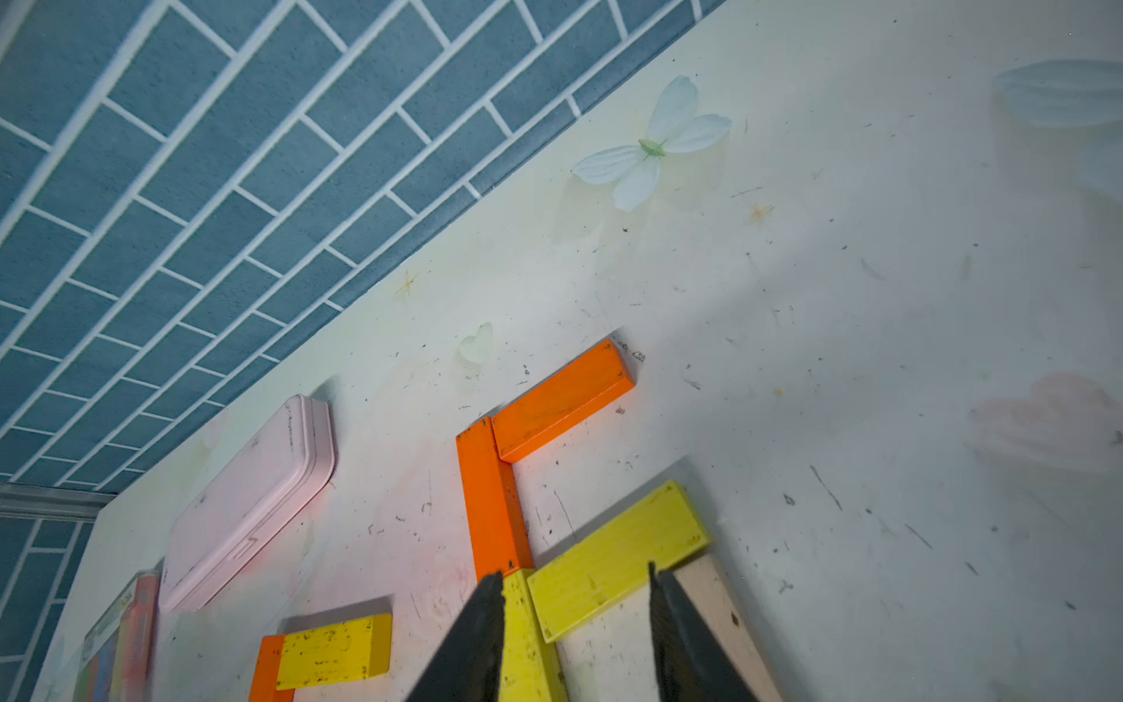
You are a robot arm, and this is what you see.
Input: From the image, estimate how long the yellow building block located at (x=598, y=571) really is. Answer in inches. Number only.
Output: 3.5
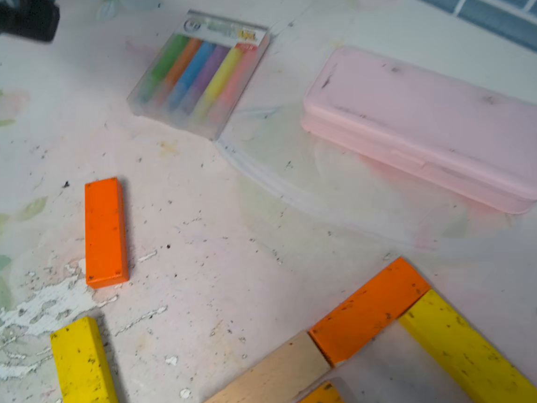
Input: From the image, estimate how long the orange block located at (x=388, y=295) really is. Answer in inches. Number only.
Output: 3.5
